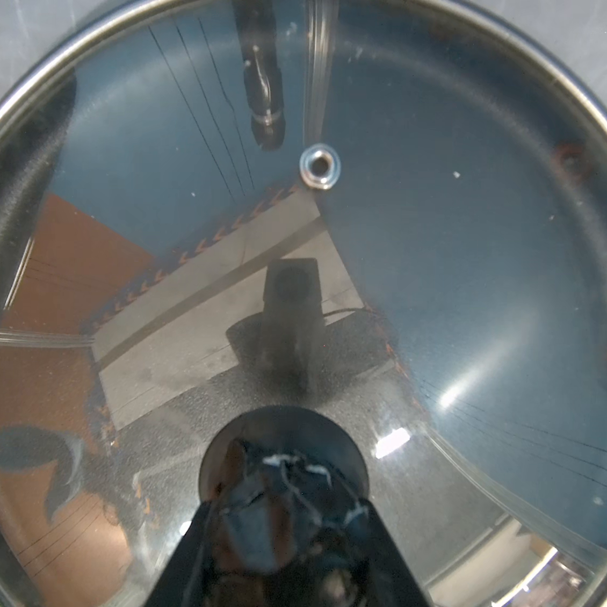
The arm brings its fingertips to the held lid seen at column 452, row 278 by translating the gripper 0.054 metres right, 0.044 metres up and 0.051 metres forward.
